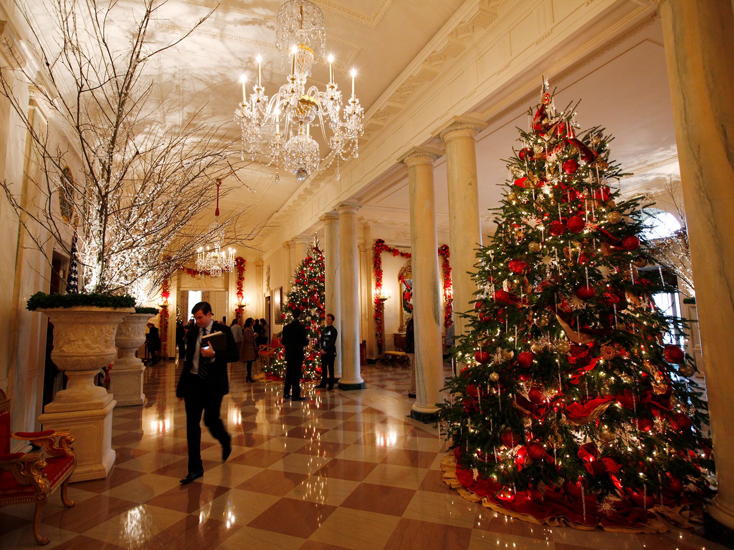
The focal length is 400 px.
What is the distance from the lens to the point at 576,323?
3130 mm

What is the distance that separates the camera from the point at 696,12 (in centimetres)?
263

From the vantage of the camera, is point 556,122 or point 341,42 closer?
point 556,122

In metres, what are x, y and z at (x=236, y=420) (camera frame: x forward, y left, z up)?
(5.55, 1.85, -2.05)

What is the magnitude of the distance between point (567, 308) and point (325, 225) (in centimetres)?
677

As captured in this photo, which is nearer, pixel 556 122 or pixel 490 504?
pixel 490 504

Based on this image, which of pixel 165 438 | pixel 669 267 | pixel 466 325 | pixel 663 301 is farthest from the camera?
pixel 663 301

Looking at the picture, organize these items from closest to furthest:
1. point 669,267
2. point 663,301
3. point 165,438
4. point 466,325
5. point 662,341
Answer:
point 662,341, point 466,325, point 165,438, point 669,267, point 663,301

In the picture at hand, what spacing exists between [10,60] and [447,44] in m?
4.49

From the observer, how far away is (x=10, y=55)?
3.57 metres

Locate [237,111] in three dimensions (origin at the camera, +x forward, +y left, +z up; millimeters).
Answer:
(4448, 1470, 1847)

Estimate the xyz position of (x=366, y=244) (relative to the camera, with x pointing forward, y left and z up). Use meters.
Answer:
(13.08, 0.04, 1.01)

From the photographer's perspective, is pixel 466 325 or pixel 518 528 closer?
pixel 518 528

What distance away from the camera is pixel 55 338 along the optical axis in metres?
3.43

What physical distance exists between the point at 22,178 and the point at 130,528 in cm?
366

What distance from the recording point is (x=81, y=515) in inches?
110

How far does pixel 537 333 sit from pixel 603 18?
2.78 metres

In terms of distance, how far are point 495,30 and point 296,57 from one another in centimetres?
223

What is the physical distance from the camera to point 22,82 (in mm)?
3957

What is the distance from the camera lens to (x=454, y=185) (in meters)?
5.11

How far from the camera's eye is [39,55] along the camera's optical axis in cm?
419

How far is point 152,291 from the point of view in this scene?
6083 millimetres

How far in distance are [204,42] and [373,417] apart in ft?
17.9
